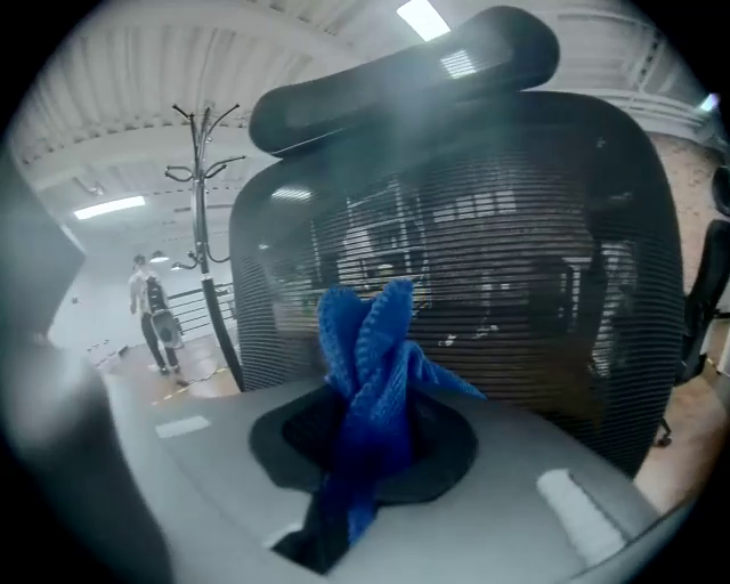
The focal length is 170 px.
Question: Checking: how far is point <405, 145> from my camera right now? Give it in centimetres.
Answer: 226 cm.

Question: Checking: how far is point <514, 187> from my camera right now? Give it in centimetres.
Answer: 151 cm.

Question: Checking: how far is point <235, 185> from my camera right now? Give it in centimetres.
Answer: 276 cm.

